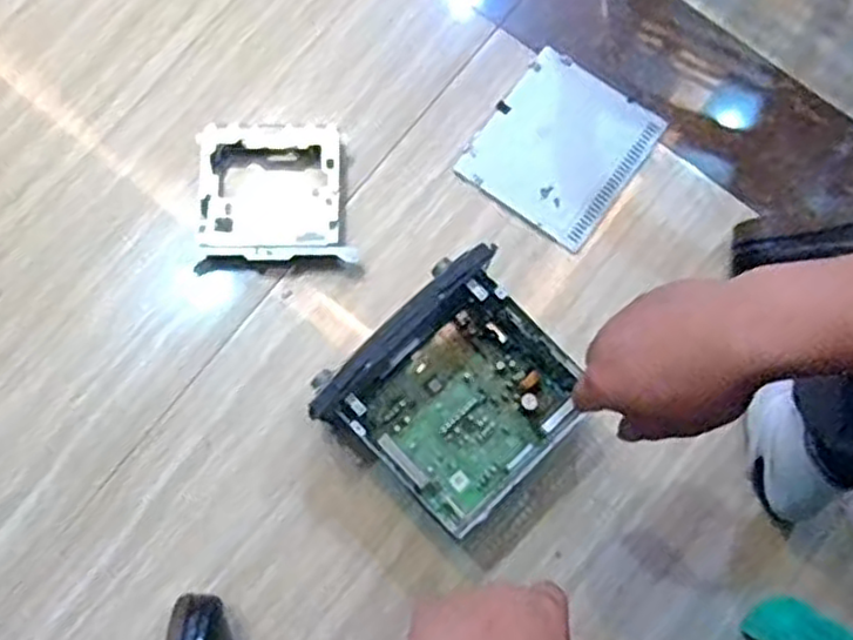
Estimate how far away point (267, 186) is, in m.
0.794
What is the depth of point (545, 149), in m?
0.837
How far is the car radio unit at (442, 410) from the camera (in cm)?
72.2
